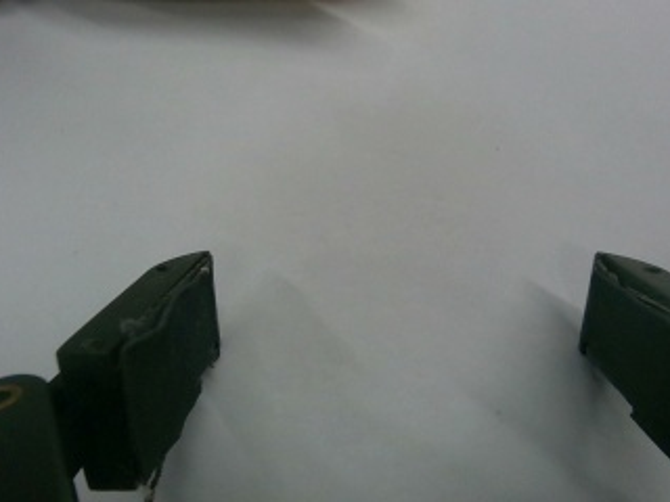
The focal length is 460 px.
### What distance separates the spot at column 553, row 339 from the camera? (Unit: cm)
10.0 cm

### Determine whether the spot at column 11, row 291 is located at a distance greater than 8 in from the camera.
No

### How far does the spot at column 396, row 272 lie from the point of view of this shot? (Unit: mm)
110 mm

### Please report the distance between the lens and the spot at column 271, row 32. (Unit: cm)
15.2 cm

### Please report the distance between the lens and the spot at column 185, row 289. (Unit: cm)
7.6 cm

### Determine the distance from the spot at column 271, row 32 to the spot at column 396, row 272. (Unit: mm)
96 mm

